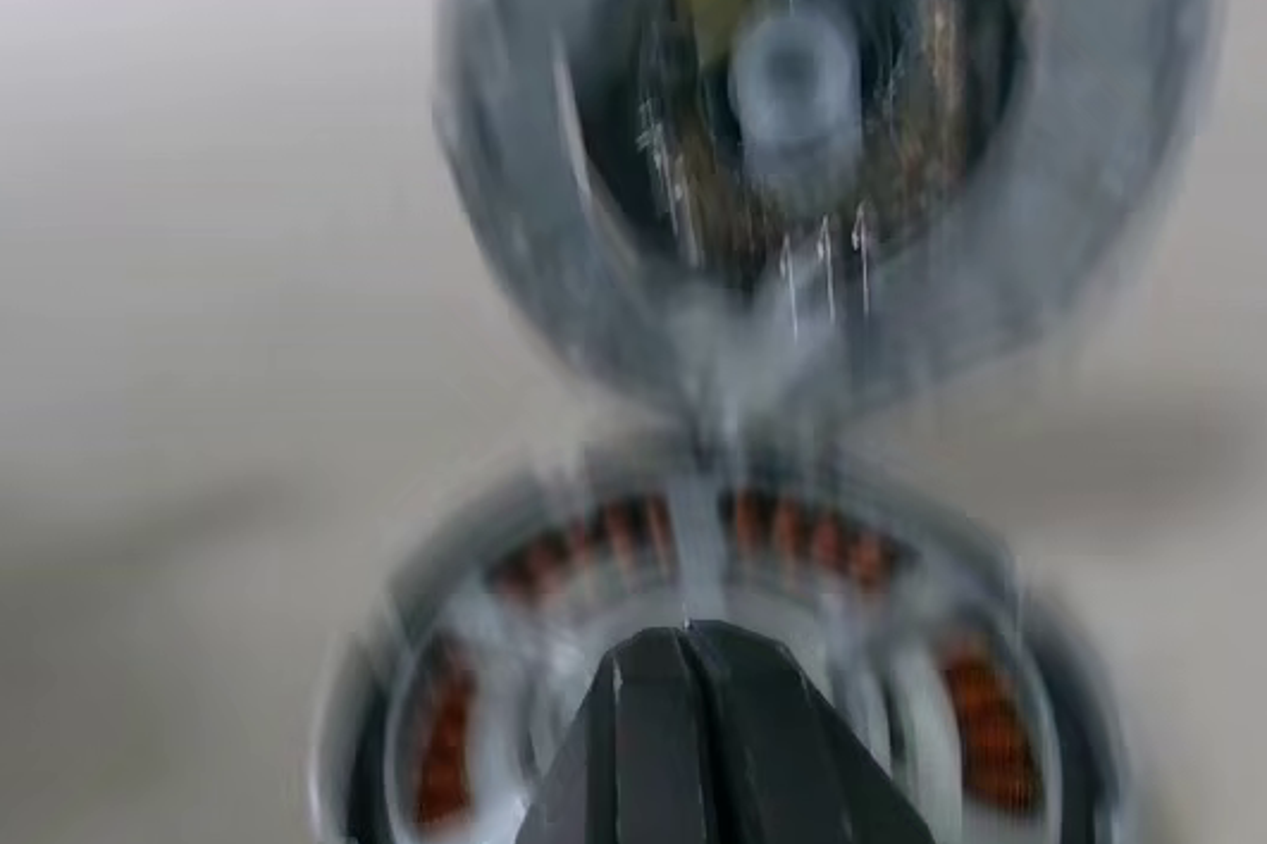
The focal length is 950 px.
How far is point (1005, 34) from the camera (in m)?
0.111
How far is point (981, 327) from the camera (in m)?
0.122
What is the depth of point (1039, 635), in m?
0.107
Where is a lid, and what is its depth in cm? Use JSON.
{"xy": [762, 199], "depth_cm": 12.3}
